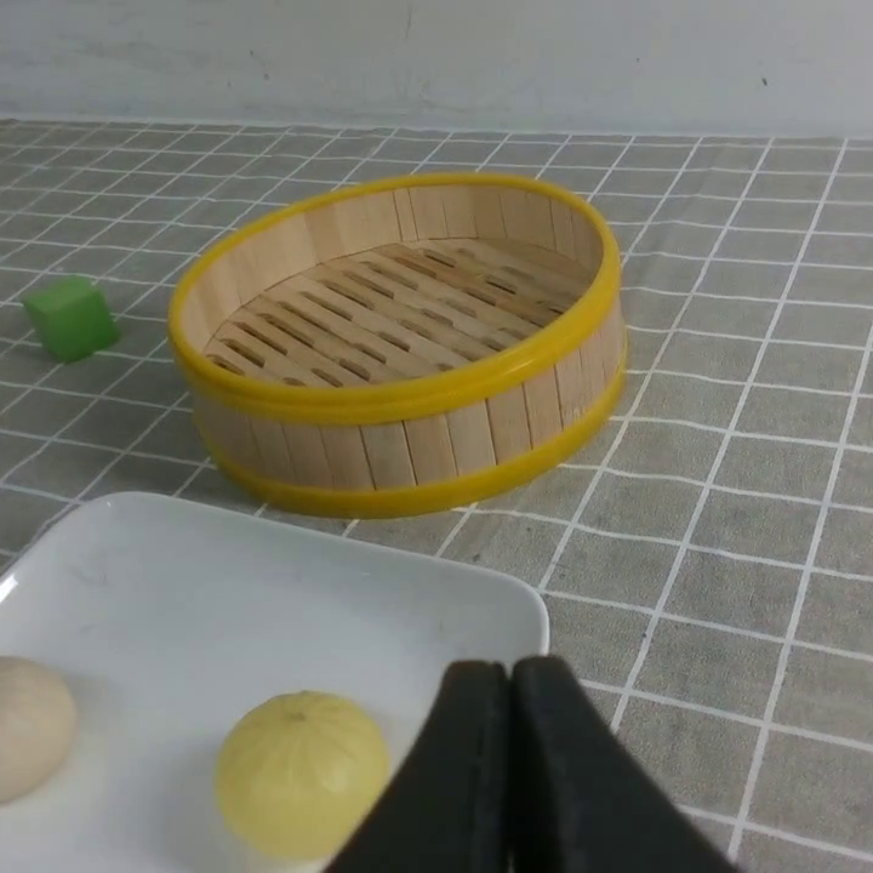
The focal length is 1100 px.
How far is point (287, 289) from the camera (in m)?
0.62
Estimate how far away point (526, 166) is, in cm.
79.0
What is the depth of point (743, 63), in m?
0.75
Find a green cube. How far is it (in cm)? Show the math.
Position in the image: (72, 317)
Edges: (54, 282), (88, 356)
Size in the image = sqrt((88 - 54)**2 + (356 - 282)**2) = 81 px
True size ~ 4.6 cm
Distance = focal length * true size / size in the image = 1100 * 4.6 / 81 = 62.5 cm
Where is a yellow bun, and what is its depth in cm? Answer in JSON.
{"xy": [301, 769], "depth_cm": 33.6}
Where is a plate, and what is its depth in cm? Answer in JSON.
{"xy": [207, 570], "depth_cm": 47.0}
